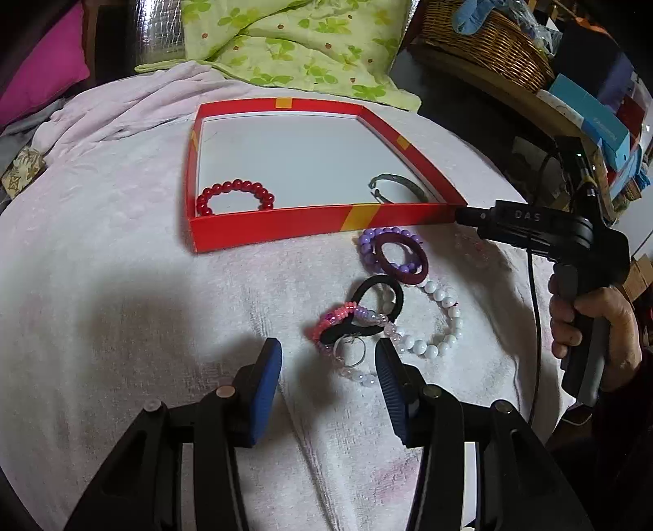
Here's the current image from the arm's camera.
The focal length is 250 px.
please estimate depth for the surface at (452, 154)
(in cm)
Answer: 42 centimeters
Camera distance of the surface at (177, 288) in cm?
Answer: 14 centimeters
What's the z-distance of the surface at (427, 396) from the camera in cm?
Answer: 7 centimeters
Say the depth of the surface at (152, 123). (in cm)
Answer: 29 centimeters
Which has more distance from the camera: the surface at (425, 92) or the surface at (248, 475)?
Answer: the surface at (425, 92)
What is the true 3D distance from the surface at (152, 123) to the surface at (320, 202) in cm?
Answer: 37 centimeters
Is the separation between the surface at (320, 202) and the camera under 14 centimeters?
Answer: no
How far does the surface at (248, 475) sit from the surface at (427, 396) in cm?
Answer: 10 centimeters
